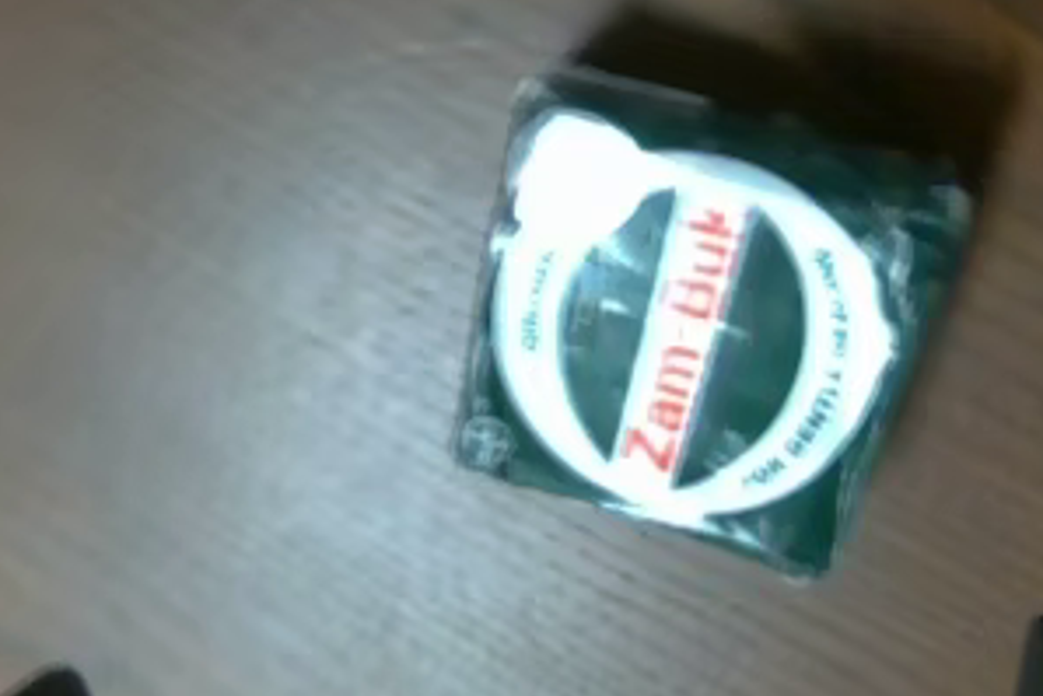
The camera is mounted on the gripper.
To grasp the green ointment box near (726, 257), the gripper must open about 2.4 inches.
